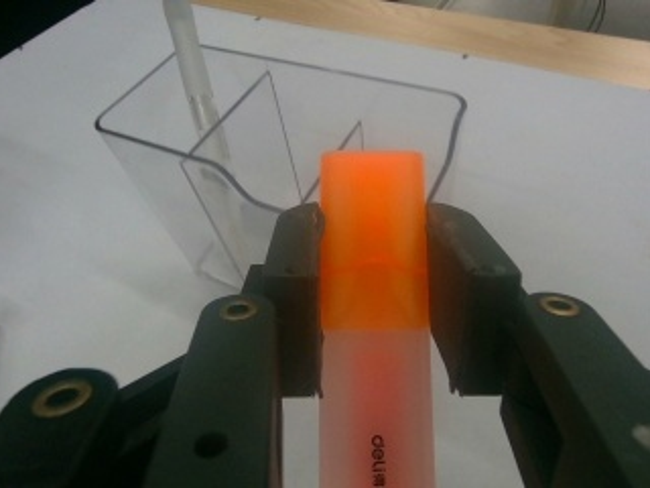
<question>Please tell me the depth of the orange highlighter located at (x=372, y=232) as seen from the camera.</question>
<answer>about 9.9 cm</answer>
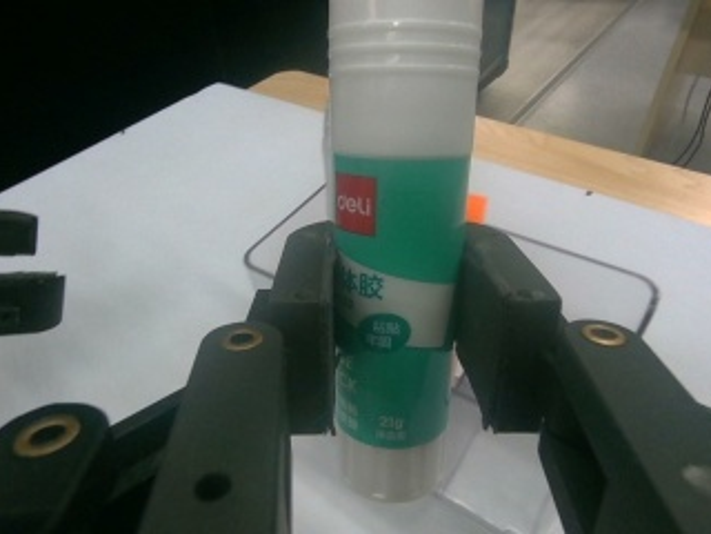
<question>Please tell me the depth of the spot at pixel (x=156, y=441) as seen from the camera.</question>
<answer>about 6.7 cm</answer>
